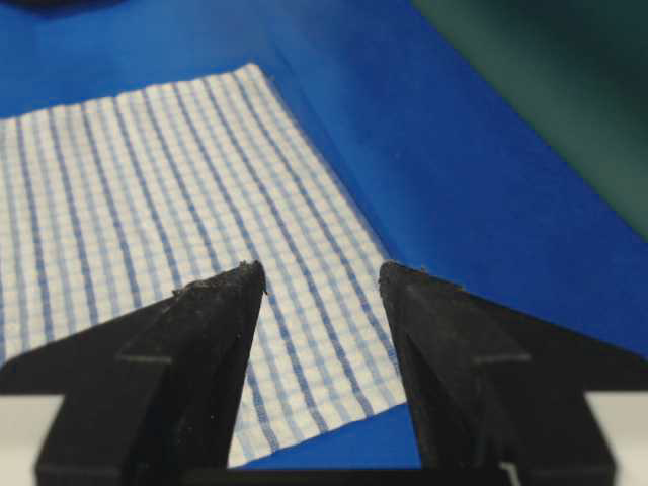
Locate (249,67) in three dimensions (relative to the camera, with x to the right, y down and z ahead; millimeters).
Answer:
(-69, -173, 631)

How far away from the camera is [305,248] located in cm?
46.8

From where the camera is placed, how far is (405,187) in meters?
0.513

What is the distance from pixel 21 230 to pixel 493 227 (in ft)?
1.127

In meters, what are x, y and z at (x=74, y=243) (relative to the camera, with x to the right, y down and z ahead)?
(-0.176, -0.003, 0.467)

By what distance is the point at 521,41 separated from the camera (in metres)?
0.586

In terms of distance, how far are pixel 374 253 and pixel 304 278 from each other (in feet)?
0.178

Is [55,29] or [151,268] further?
[55,29]

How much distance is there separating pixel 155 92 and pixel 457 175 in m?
0.284

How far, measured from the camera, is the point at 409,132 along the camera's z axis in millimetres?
563

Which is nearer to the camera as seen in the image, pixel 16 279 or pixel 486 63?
pixel 16 279

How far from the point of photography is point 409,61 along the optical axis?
25.14 inches

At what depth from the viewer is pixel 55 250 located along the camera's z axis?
46.1 centimetres

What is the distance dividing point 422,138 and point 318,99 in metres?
0.105

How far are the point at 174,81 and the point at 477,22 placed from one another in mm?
295

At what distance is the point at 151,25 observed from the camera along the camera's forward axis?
0.684 metres

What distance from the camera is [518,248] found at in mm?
468

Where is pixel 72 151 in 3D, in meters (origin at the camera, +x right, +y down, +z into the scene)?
(-0.204, -0.079, 0.539)

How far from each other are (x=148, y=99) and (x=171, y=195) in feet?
0.446

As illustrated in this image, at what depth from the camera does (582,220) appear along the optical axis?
48.8 centimetres

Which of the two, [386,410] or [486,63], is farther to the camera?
[486,63]
